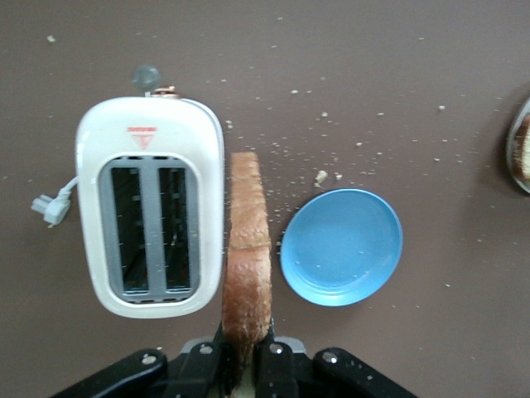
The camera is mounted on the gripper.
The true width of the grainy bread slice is 1.6 centimeters.
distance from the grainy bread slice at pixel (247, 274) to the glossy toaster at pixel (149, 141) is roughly 20.7 centimeters
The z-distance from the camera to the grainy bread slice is 11.3 centimeters.
